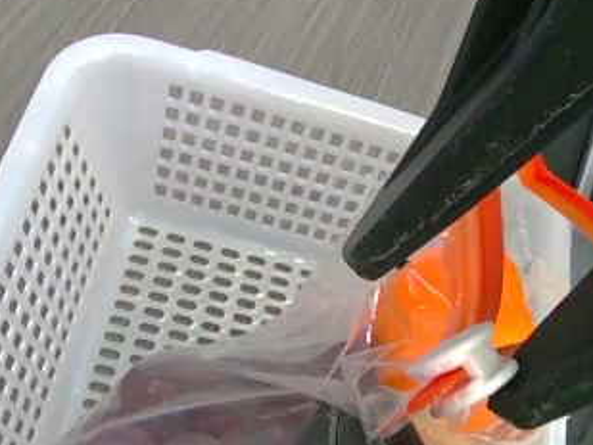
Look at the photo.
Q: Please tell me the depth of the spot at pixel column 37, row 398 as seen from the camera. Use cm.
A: 36.4
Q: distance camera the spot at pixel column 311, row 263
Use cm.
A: 45.3
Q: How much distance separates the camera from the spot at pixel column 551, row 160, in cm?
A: 54.0
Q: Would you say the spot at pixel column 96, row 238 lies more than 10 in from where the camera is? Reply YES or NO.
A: YES
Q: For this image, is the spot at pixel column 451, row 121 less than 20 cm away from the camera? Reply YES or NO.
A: YES
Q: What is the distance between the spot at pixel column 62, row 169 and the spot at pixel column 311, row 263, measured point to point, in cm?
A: 15.4
